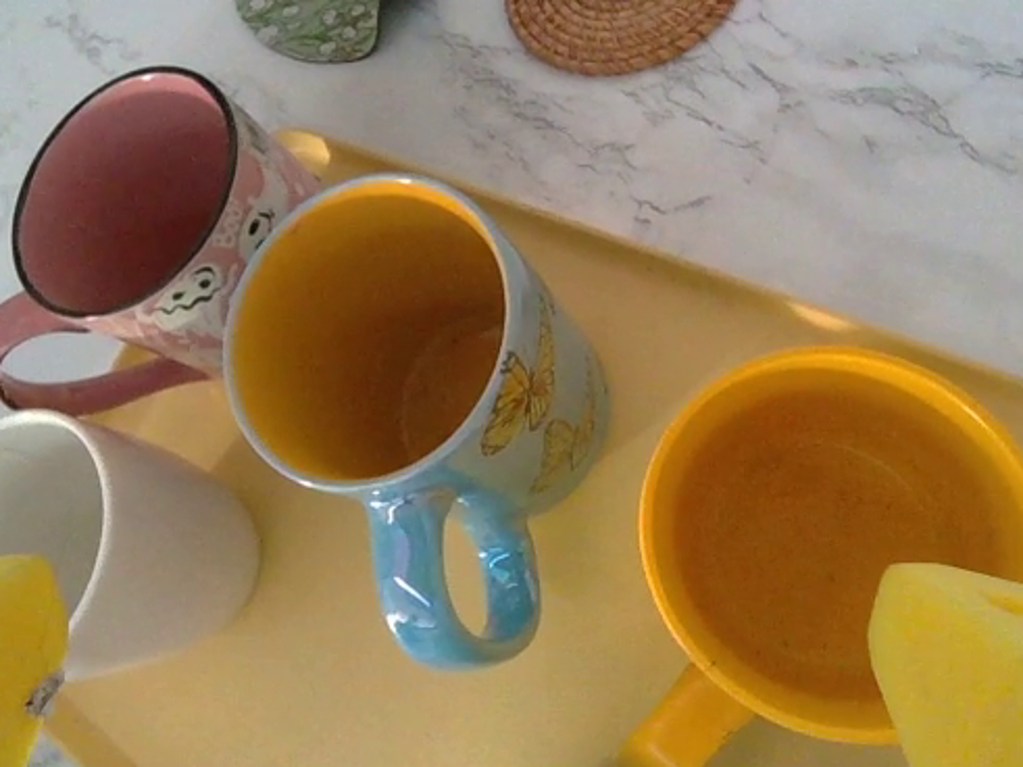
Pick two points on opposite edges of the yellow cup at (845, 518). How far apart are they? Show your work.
Real size: about 8.0 cm
Edge pixels: (695, 662), (970, 401)
Size in pixels = sqrt((970 - 695)^2 + (662 - 401)^2) = 379 px
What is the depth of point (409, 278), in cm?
27.2
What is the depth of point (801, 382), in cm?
19.9
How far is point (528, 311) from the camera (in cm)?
20.5
